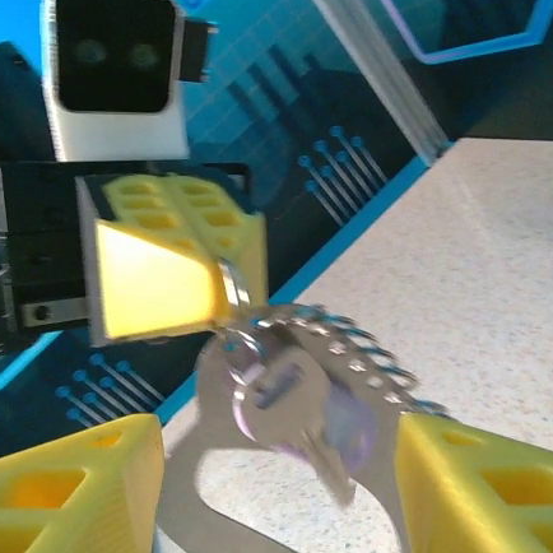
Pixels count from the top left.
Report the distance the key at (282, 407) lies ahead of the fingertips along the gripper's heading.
2.7 cm.
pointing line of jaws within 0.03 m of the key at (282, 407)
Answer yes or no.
Yes.
